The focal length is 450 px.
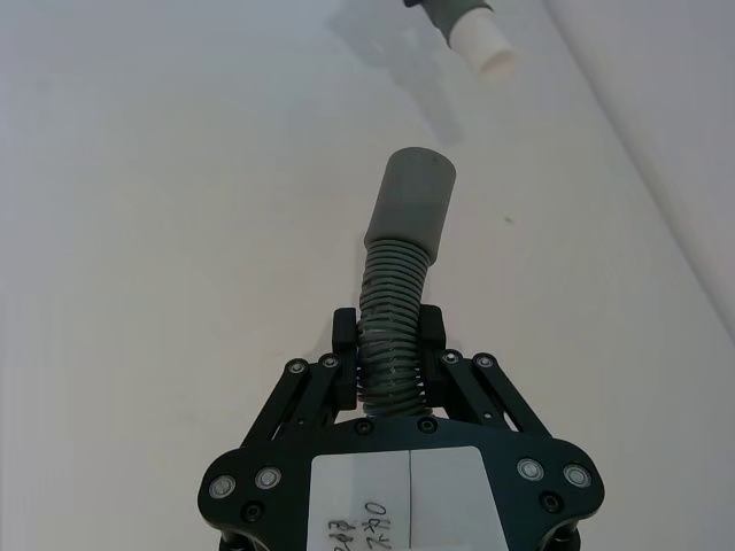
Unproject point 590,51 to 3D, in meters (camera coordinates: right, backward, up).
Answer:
(0.214, -0.432, 0.217)

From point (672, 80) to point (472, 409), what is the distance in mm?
399

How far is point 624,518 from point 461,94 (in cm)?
32.0

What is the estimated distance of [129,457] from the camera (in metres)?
0.23

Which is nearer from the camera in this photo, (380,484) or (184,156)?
(380,484)

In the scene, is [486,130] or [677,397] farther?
[486,130]

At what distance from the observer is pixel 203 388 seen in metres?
0.25

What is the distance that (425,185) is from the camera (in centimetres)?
17.6

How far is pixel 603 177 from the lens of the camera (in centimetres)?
36.6

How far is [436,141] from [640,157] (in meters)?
0.19

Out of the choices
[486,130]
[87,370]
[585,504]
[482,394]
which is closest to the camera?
[585,504]

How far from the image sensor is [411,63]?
1.221 feet

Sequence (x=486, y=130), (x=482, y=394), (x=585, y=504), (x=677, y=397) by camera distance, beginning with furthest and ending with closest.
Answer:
1. (x=486, y=130)
2. (x=677, y=397)
3. (x=482, y=394)
4. (x=585, y=504)

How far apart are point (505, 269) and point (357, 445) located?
231 mm

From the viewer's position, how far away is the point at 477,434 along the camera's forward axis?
4.53 inches

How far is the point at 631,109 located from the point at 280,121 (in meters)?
0.32

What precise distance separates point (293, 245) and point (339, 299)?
0.05 meters

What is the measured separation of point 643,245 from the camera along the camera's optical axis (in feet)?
1.14

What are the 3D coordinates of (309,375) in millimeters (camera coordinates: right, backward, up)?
(-20, -149, -33)

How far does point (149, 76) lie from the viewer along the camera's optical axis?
32.4 cm

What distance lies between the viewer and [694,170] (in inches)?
15.05

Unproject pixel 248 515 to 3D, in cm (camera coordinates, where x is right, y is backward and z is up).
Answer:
(-2.7, -9.8, -5.3)

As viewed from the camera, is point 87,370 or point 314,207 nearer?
point 87,370
